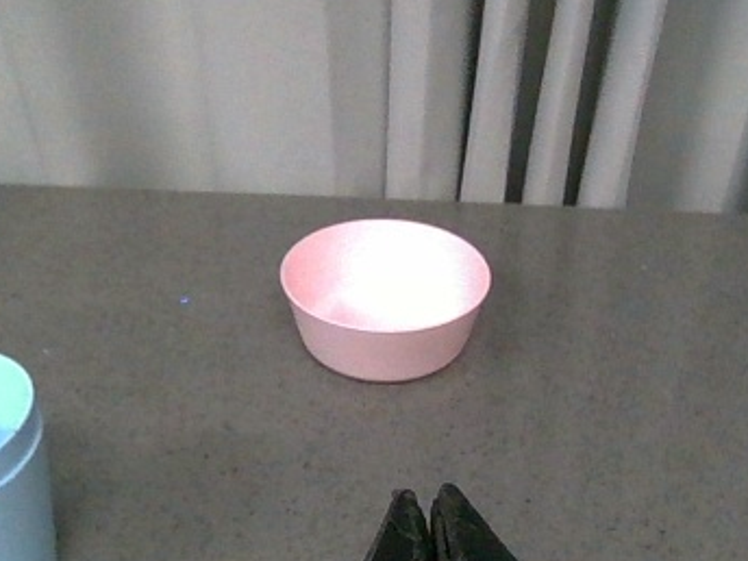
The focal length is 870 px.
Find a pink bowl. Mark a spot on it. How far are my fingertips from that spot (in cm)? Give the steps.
Where the fingertips would meet: at (423, 511), depth ≈ 10.0 cm
Pink bowl: at (385, 294), depth ≈ 54.4 cm
Forward = object depth - fingertip depth = 54.4 - 10.0 = 44.4 cm
Right of the fingertips ≈ 1.1 cm
Down from the fingertips ≈ -3.6 cm
Straight-line distance = √(forward² + right² + down²) = √(44.4² + 1.1² + (-3.6)²) = 44.6 cm
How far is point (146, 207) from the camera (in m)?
0.655
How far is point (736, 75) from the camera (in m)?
0.602
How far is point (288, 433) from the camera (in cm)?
44.5
